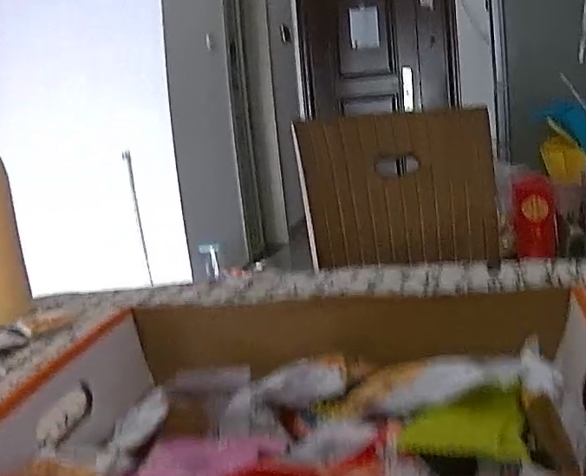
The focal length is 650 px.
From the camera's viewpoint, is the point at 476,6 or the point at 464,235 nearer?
the point at 464,235

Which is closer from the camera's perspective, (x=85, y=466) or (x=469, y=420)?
(x=469, y=420)

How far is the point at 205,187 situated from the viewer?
3224mm

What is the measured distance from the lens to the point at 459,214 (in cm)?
124.2

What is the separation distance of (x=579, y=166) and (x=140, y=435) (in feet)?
8.40

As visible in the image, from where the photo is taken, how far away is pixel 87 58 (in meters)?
2.88

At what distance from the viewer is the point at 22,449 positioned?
1.081ft

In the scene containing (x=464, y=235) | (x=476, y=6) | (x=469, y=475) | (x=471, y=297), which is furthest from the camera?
(x=476, y=6)

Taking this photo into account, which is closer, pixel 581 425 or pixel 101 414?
pixel 581 425

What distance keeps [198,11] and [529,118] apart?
171.8 centimetres

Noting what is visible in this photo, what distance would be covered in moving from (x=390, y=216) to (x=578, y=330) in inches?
35.27

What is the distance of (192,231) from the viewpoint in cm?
303.0

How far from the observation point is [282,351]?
44.9cm

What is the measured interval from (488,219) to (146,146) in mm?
2016

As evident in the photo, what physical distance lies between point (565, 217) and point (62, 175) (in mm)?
2288

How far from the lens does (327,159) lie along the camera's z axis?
4.097 ft

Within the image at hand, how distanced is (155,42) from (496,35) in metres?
1.56

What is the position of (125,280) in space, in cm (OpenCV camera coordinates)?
(-82.1, 18.2, 308.1)

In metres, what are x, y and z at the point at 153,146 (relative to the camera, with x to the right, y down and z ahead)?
(-0.641, -0.426, 2.899)

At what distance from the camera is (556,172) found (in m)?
2.50

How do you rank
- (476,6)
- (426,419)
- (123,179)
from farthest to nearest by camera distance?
(476,6) → (123,179) → (426,419)

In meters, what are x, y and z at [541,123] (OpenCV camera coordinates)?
(1.140, -0.573, 2.871)

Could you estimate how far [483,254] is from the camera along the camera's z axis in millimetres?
1247
